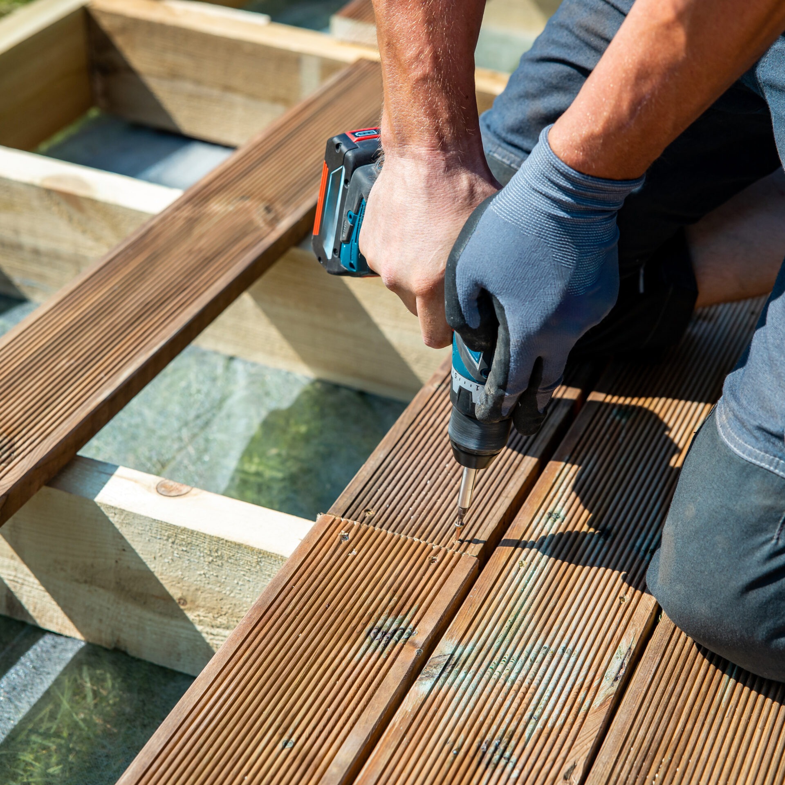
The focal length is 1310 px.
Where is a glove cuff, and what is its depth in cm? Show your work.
Pixel: (573, 180)
Edge pixels: (526, 161), (623, 202)
Span in the image = √((623 − 526)² + (202 − 161)²) = 105 px
True span ≈ 6.3 cm
Depth = focal length × true span ÷ span in the image = 1310 × 6.3 ÷ 105 = 78.6 cm
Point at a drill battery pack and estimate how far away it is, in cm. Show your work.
Pixel: (344, 200)
Edge pixels: (333, 274), (357, 129)
Span in the image = √((357 − 333)² + (274 − 129)²) = 147 px
True span ≈ 10.6 cm
Depth = focal length × true span ÷ span in the image = 1310 × 10.6 ÷ 147 = 94.5 cm
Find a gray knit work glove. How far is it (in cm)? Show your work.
Pixel: (534, 279)
Edge pixels: (494, 421), (549, 126)
Span in the image = √((549 − 494)² + (421 − 126)²) = 300 px
True span ≈ 18.4 cm
Depth = focal length × true span ÷ span in the image = 1310 × 18.4 ÷ 300 = 80.3 cm
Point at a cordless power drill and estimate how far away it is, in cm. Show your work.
Pixel: (347, 260)
Edge pixels: (328, 140), (485, 467)
Span in the image = √((485 − 328)² + (467 − 140)²) = 363 px
True span ≈ 25.8 cm
Depth = focal length × true span ÷ span in the image = 1310 × 25.8 ÷ 363 = 93.1 cm
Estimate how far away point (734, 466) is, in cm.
81.3
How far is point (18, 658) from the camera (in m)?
0.97
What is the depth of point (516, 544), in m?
0.89
